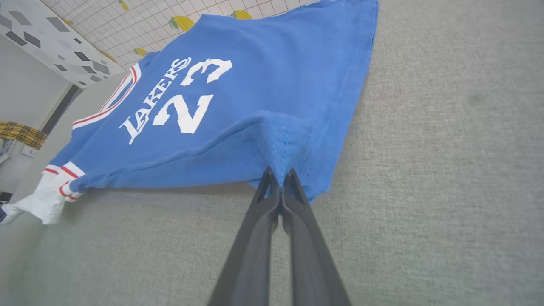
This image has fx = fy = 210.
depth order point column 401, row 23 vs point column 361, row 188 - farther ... point column 401, row 23
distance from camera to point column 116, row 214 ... 239 mm
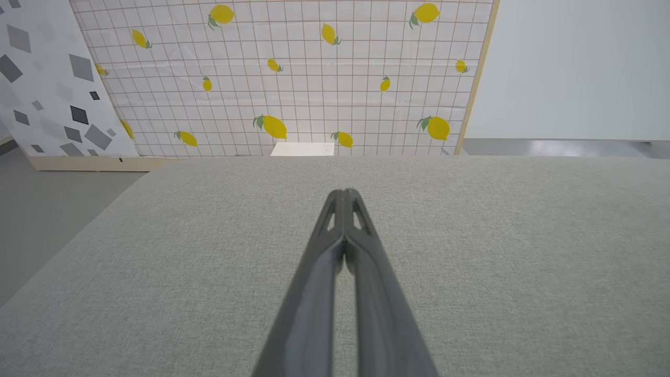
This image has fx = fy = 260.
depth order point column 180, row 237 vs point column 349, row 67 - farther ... point column 349, row 67
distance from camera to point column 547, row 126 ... 1093 mm
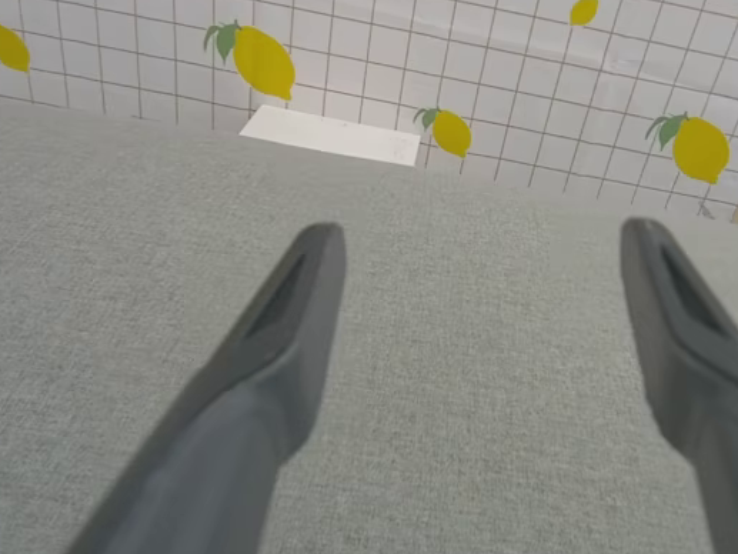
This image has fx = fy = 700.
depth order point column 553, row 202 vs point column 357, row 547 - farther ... point column 553, row 202
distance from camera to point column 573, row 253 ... 358 mm
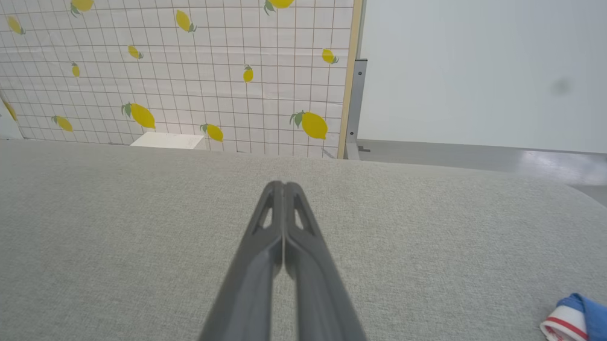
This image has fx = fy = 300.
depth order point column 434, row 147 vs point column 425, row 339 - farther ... point column 434, row 147
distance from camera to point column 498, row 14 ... 923 mm
